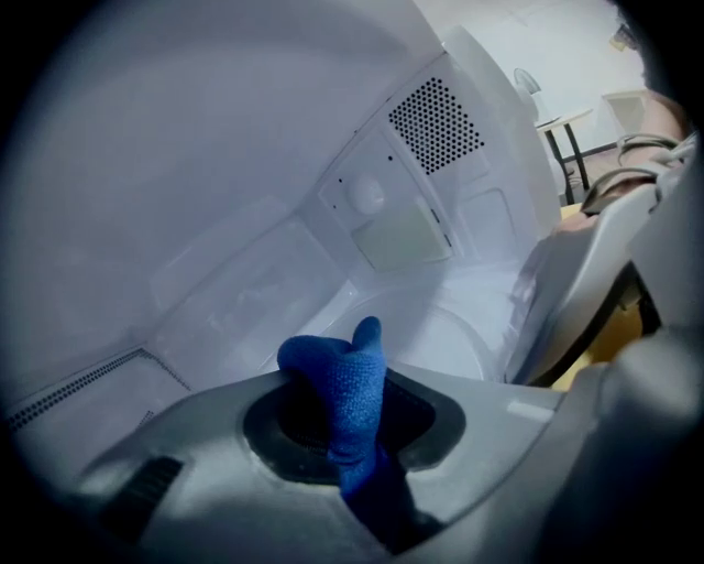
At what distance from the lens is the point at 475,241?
0.123m

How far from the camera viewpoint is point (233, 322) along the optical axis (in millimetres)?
197

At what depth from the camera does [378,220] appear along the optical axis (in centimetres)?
17.2

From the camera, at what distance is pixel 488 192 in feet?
0.304

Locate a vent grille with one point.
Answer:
[435, 120]

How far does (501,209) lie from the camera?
9.4 centimetres

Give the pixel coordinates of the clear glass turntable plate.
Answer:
(440, 337)

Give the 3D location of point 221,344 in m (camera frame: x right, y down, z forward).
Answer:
(-0.175, 0.086, 0.181)

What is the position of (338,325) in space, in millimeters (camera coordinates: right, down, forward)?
(-22, 71, 253)

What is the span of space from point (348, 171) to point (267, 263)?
16.7 centimetres

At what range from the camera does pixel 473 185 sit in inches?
3.81

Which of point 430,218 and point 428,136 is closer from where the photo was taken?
point 428,136

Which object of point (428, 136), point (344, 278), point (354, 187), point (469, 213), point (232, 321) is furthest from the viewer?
point (344, 278)

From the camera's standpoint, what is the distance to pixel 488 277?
0.131 metres

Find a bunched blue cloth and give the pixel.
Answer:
[337,379]

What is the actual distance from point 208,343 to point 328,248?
0.222 meters

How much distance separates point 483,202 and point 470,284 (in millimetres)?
81

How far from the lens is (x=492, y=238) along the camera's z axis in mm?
112

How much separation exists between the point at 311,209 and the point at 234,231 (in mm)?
106

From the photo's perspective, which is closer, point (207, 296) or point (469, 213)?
point (469, 213)
